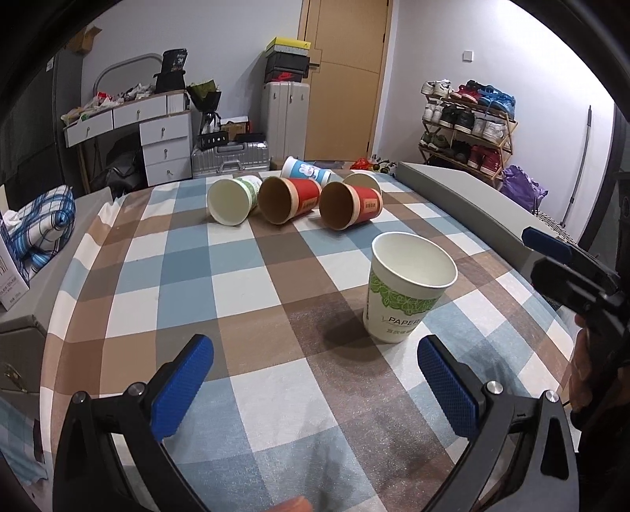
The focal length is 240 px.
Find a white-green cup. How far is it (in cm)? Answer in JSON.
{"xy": [412, 271], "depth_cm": 20.4}
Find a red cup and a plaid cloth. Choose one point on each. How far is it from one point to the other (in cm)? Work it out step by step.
Red cup: at (351, 198), depth ≈ 33.5 cm
Plaid cloth: at (300, 406), depth ≈ 15.5 cm
Offset across the image ≈ 20.9 cm
Depth offset = 33.5 − 15.5 = 18.0 cm
Straight-line distance = √(offset across the image² + depth offset²) = √(20.9² + 18.0²) = 27.6 cm
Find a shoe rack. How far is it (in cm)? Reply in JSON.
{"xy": [506, 150], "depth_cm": 94.4}
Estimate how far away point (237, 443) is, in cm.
12.6
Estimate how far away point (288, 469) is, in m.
0.116
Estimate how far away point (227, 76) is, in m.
1.351
